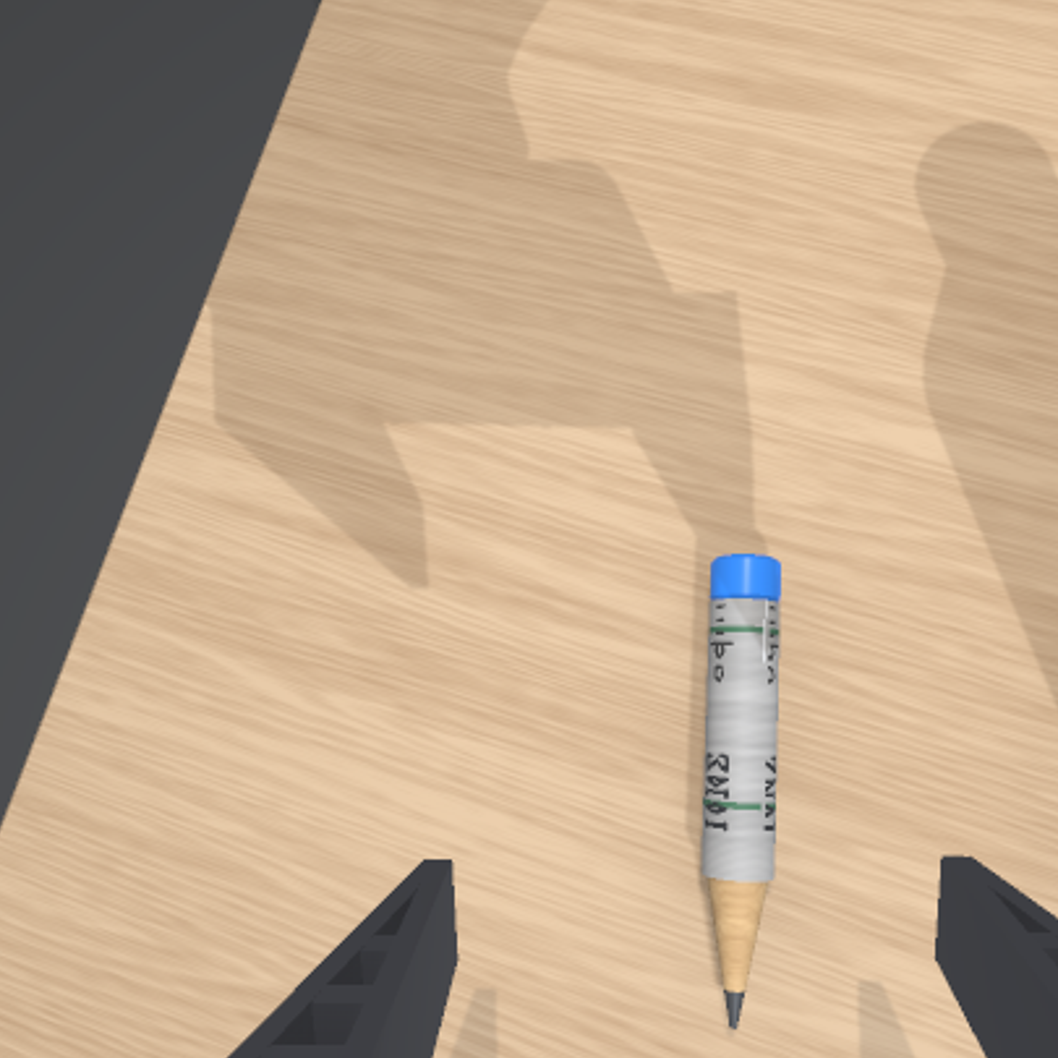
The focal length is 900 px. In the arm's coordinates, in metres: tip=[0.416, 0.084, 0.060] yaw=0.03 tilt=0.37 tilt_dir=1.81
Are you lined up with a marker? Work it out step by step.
Marker: pixel (740, 758)
Going straight down, the gripper lands at: (695, 843)
Gap right in the picture: about 0.011 m
Gap up in the picture: about 0.019 m
Picture right, in the arm's axes = (cos(yaw), sin(yaw)) = (cos(0.03), sin(0.03)) = (1.000, 0.030)
Picture up, in the arm's axes = (-sin(yaw), cos(yaw)) = (-0.030, 1.000)
Move = gap right * picture right + gap up * picture up = 0.011 * (1.000, 0.030) + 0.019 * (-0.030, 1.000) = (0.010, 0.019) m
Target = tip + move = (0.416, 0.084) + (0.010, 0.019) = (0.426, 0.103) m
Distance to move = sqrt(0.010^2 + 0.019^2) = 0.021 m
Lined up (within 0.02 m)? 0.021 >= 0.02, so no
